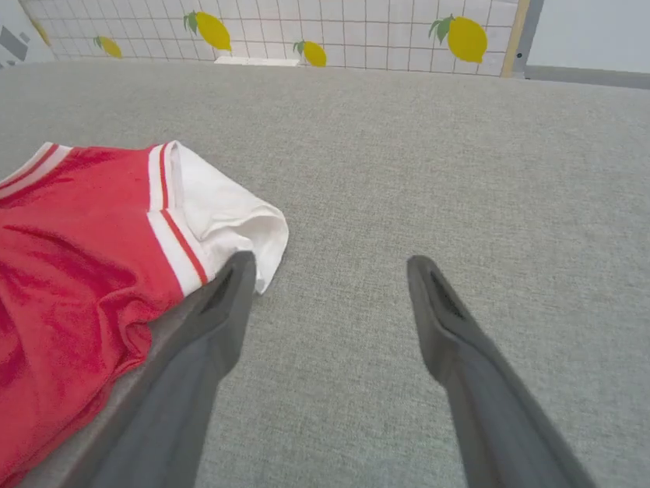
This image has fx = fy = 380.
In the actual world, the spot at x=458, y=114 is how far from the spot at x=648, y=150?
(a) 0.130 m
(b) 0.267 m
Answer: a
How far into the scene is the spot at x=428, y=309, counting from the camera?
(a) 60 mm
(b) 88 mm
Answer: b
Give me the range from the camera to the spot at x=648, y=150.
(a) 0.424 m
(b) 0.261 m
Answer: b
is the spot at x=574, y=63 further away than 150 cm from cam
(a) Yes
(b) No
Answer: b
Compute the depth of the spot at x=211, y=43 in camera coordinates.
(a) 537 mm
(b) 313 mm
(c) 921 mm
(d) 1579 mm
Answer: c
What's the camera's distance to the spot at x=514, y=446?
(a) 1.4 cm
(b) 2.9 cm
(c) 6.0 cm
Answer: c
